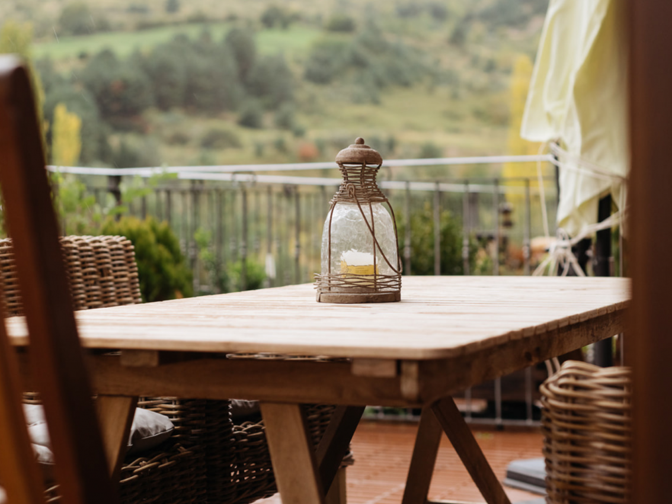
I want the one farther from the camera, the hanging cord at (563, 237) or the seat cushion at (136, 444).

hanging cord

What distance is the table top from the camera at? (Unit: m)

2.13

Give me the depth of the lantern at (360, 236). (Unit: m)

2.63

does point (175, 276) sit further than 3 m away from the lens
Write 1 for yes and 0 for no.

1

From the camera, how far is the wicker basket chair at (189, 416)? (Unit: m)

2.59

